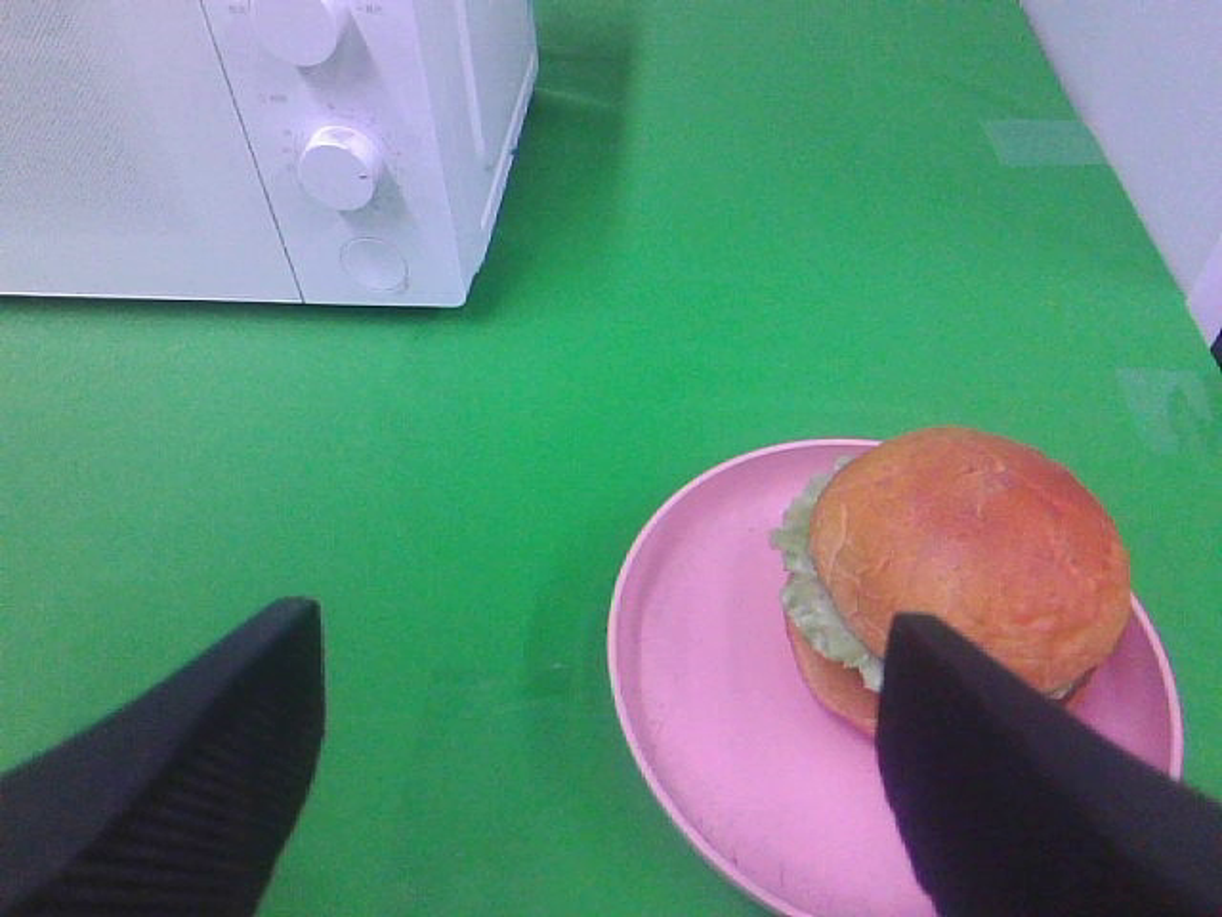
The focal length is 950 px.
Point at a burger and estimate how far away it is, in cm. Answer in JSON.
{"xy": [965, 554], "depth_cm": 30.4}
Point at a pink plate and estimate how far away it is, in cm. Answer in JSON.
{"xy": [707, 648], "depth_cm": 39.0}
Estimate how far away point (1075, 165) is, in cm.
61.9
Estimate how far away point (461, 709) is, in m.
0.378
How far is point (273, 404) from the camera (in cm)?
49.5
